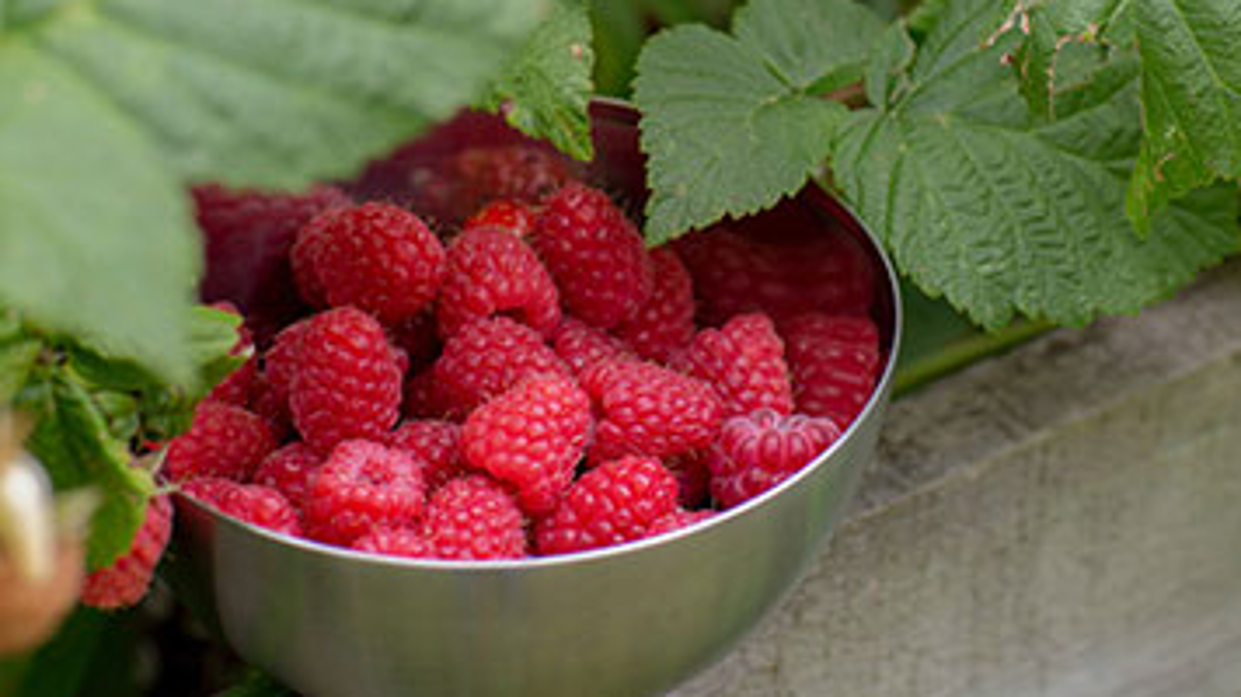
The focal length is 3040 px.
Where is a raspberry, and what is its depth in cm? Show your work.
Location: (367, 259)
Opposite edges: (291, 252), (437, 270)
Span in the image = sqrt((437 - 291)^2 + (270 - 252)^2) = 147 px
True span ≈ 2.4 cm
Depth = focal length * true span / span in the image = 3040 * 2.4 / 147 = 49.6 cm
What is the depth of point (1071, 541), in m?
0.590
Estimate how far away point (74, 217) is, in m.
0.350
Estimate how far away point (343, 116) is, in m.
0.368
